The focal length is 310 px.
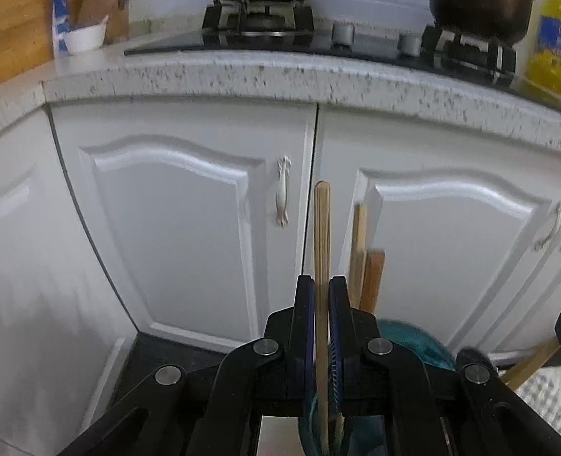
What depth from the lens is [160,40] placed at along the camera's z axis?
0.455 metres

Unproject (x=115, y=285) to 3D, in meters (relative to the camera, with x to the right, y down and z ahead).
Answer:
(-0.410, 0.143, 0.689)

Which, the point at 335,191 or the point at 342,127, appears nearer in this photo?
the point at 342,127

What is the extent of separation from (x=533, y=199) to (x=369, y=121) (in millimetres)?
294

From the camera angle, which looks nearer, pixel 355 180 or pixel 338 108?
pixel 338 108

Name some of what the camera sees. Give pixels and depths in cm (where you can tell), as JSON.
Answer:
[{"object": "teal cup", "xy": [402, 340]}, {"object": "oil bottle", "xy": [560, 42], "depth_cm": 46.3}, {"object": "cutting board", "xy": [25, 17]}, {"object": "thin wooden stick", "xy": [322, 226]}]

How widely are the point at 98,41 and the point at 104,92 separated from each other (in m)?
0.385

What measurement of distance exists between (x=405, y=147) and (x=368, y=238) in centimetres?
15.8

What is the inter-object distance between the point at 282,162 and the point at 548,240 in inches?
18.69

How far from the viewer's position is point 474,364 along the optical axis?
0.205 feet

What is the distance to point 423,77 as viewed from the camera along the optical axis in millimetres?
313

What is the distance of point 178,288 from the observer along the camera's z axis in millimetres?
635

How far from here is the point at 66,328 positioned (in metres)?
0.516

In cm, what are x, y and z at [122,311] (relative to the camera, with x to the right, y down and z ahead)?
(-42.4, 22.4, 74.2)

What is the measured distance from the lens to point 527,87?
14.99 inches

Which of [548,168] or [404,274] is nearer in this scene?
[548,168]

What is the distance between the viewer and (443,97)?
0.944 feet

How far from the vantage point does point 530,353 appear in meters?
0.648
